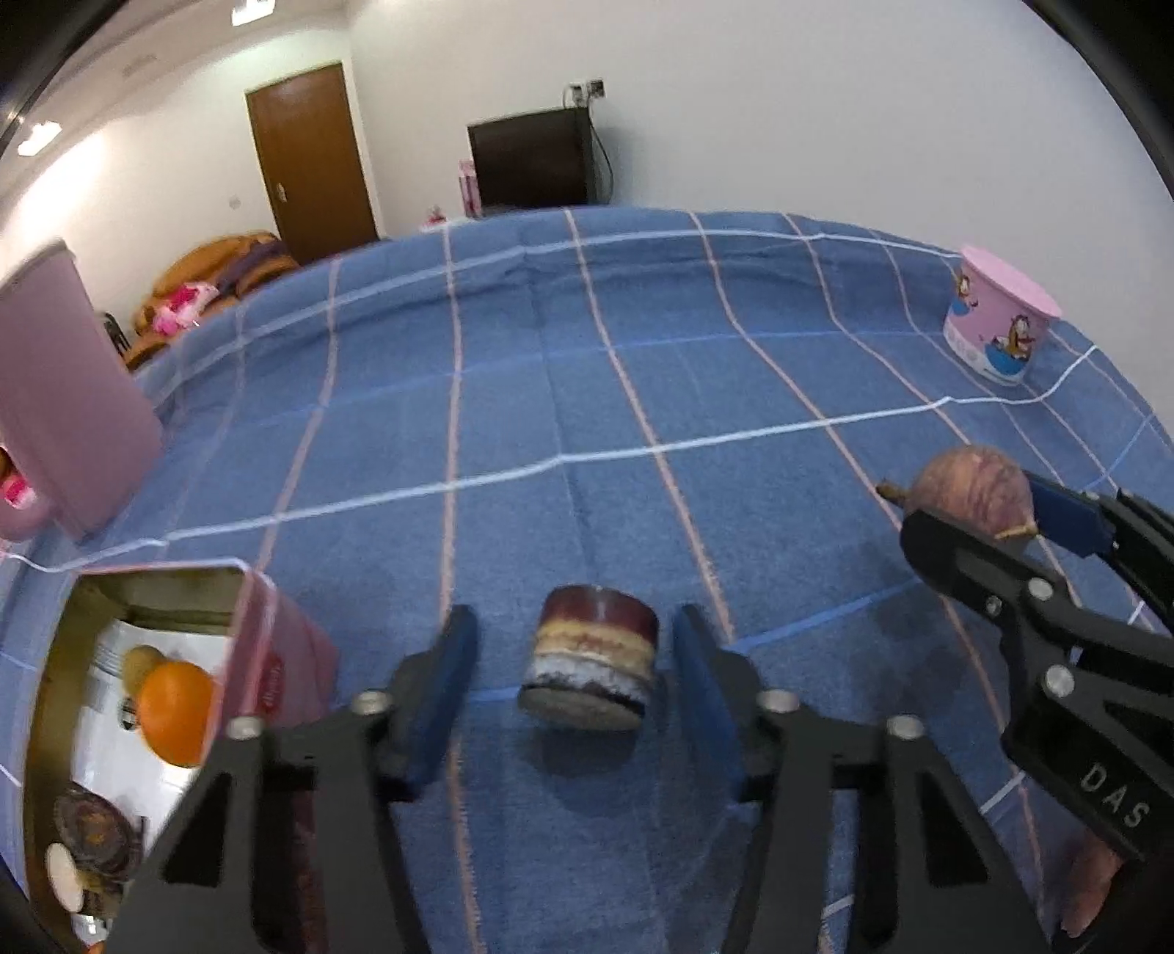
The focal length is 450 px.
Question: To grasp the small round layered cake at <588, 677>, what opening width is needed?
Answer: About 30 mm.

